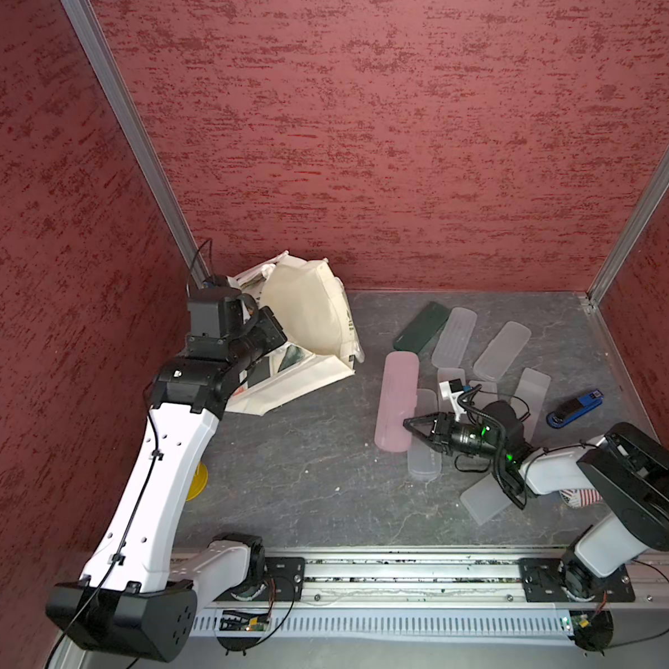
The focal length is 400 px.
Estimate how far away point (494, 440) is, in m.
0.712
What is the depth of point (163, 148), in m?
0.920
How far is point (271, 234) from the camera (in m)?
1.096
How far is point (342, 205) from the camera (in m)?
1.025
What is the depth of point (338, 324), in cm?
89.8
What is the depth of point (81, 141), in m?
0.748
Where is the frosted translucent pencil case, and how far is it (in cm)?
(500, 355), 108.4 cm
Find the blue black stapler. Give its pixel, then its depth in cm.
(589, 400), 96.4 cm
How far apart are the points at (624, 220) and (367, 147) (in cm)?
70.3
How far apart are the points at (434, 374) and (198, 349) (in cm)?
64.6
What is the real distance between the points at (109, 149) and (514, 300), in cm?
106.9
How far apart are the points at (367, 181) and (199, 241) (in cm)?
51.1
